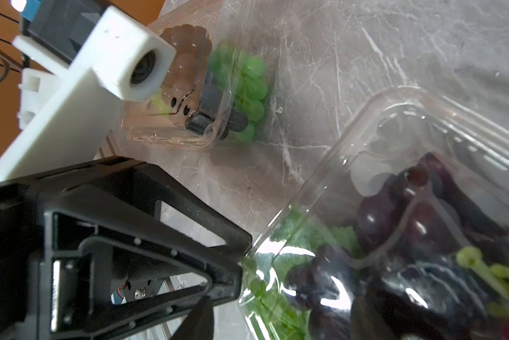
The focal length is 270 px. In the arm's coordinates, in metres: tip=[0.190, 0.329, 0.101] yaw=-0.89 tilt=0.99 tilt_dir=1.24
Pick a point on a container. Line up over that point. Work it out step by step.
Container: at (206, 107)
Where the gripper would land: (326, 301)
Gap right in the image ~ -0.092 m
Gap up in the image ~ 0.116 m
Image right, in the arm's axes = (cos(yaw), sin(yaw)) = (cos(-0.89), sin(-0.89)) = (0.629, -0.777)
Image up, in the arm's axes = (-sin(yaw), cos(yaw)) = (0.777, 0.629)
Move = gap right * image right + gap up * image up = -0.092 * (0.629, -0.777) + 0.116 * (0.777, 0.629) = (0.032, 0.144) m
New position = tip + move = (0.190, 0.329) + (0.032, 0.144) = (0.222, 0.473) m
Distance to move = sqrt(0.032**2 + 0.144**2) = 0.148 m
Already lined up (within 0.02 m)? 0.148 >= 0.02, so no
